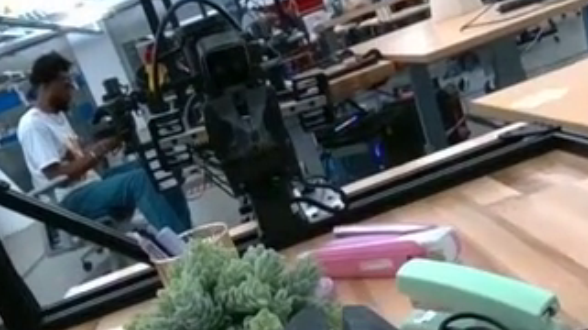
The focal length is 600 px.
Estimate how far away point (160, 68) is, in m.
0.63
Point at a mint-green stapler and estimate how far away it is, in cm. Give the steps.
Position in the image: (451, 288)
Edge pixels: (411, 300), (556, 297)
Span in pixels = √((556 − 411)² + (300 − 297)²) = 145 px
Actual span ≈ 10.2 cm
Depth = focal length × actual span ÷ span in pixels = 600 × 10.2 ÷ 145 = 42.2 cm
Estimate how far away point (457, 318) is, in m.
0.40
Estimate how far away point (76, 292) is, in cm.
83.3
